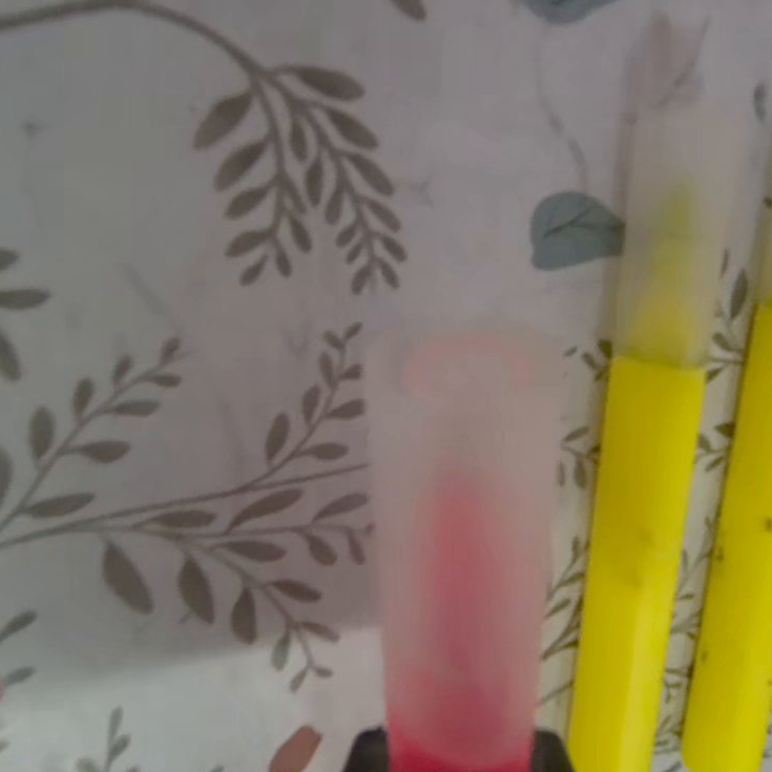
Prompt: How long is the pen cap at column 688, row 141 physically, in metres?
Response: 0.040 m

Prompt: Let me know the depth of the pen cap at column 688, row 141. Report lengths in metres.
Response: 0.114 m

